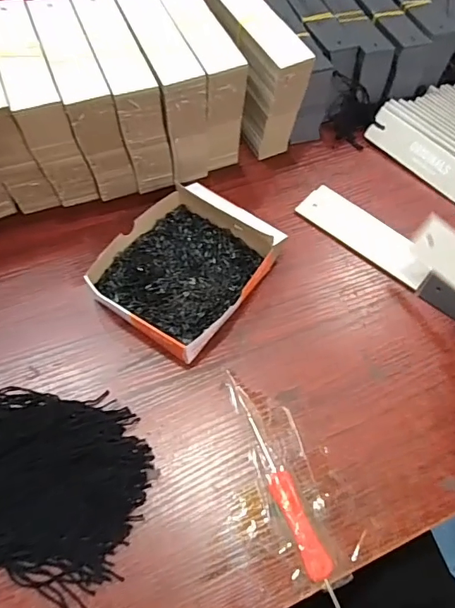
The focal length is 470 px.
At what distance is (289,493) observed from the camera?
304 mm

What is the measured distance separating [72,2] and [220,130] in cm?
15.1

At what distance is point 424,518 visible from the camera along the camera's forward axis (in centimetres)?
30.0

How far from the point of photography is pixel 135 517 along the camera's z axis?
29.9 centimetres

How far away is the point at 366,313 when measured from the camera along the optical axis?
373 millimetres

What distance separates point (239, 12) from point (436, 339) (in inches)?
12.19

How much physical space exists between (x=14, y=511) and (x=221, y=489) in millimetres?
128

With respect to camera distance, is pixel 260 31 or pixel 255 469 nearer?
pixel 255 469

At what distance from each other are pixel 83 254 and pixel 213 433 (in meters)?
0.184

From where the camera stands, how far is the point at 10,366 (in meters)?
0.349

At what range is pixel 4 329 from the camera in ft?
1.190

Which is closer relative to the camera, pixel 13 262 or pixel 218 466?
pixel 218 466

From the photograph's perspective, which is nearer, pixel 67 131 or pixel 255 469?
pixel 255 469

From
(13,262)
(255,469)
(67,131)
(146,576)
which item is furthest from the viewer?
(13,262)

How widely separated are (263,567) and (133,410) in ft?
0.434

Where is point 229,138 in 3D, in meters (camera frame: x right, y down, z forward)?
(0.003, -0.146, 0.413)

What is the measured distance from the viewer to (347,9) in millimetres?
442

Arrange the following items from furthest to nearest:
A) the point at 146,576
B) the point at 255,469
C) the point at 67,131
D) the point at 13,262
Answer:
the point at 13,262, the point at 67,131, the point at 255,469, the point at 146,576

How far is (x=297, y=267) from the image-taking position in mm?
390

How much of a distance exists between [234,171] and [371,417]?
0.253 metres

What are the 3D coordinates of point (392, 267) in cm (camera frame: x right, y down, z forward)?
(14.1, -3.1, 39.0)

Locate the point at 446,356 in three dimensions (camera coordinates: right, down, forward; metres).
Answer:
(0.172, 0.041, 0.354)

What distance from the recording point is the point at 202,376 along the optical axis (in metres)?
0.347
